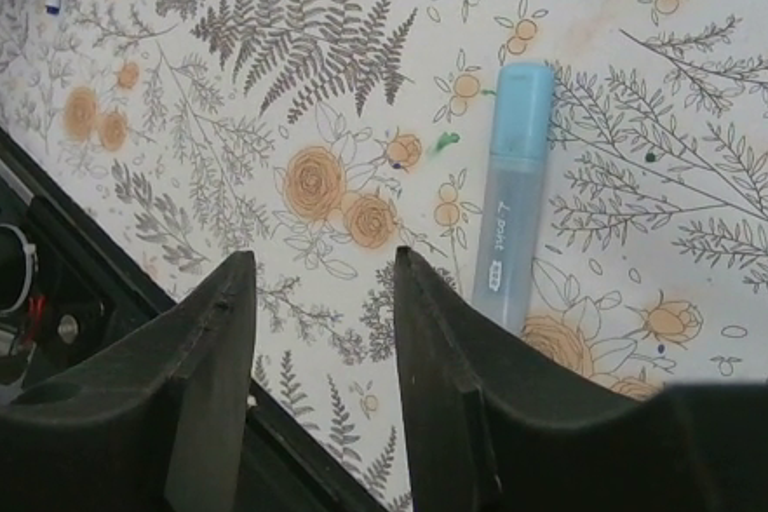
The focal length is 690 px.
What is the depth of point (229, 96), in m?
0.41
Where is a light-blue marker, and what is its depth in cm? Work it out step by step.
Position in the image: (526, 84)
Edges: (486, 193), (539, 199)
Apparent span = √((539 − 486)² + (199 − 193)²) = 53 px
Actual span ≈ 2.2 cm
Distance from the camera = focal length × actual span / apparent span = 690 × 2.2 / 53 = 28.6 cm
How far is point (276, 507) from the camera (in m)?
0.37
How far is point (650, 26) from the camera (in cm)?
27.7
